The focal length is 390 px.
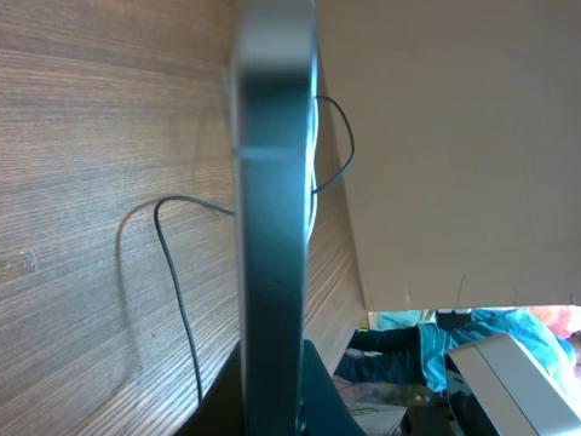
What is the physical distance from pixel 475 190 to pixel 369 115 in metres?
0.280

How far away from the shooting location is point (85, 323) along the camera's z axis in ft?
1.006

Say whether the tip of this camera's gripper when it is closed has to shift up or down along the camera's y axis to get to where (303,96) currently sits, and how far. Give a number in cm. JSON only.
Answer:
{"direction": "up", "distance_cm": 4.8}

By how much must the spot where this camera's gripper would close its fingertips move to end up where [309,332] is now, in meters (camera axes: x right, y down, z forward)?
(0.036, 0.166, 0.593)

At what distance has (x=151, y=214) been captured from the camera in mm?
385

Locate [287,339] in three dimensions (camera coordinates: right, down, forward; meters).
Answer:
(0.000, 0.018, 0.058)

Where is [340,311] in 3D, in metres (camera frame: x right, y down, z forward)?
(0.106, 0.200, 0.840)

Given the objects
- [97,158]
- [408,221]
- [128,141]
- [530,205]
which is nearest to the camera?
[97,158]

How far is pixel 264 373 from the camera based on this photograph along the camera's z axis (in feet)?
0.198

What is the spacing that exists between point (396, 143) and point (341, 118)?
14.1 centimetres

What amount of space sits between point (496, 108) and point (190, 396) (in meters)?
0.769

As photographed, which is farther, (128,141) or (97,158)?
(128,141)

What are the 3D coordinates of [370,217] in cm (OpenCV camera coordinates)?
(19.2, -0.1, 94.9)

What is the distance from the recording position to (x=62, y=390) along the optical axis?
28.4 cm

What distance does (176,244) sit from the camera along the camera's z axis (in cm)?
41.1

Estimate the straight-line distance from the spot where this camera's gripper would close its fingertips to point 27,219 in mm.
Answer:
260

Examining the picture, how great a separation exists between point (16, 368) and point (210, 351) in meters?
0.213

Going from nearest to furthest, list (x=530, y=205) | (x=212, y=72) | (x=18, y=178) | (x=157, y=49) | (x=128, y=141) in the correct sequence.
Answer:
(x=18, y=178) < (x=128, y=141) < (x=157, y=49) < (x=212, y=72) < (x=530, y=205)

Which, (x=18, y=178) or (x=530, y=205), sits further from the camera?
(x=530, y=205)

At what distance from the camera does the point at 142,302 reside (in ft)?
1.183

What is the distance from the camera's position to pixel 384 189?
922 mm

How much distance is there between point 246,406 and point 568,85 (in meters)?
0.911

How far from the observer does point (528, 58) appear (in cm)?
76.3

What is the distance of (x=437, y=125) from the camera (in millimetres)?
847

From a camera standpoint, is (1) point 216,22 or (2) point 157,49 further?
(1) point 216,22

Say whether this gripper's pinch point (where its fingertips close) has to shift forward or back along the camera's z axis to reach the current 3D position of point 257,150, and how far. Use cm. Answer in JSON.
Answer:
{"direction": "back", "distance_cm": 4.7}

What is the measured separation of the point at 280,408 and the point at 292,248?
0.028m
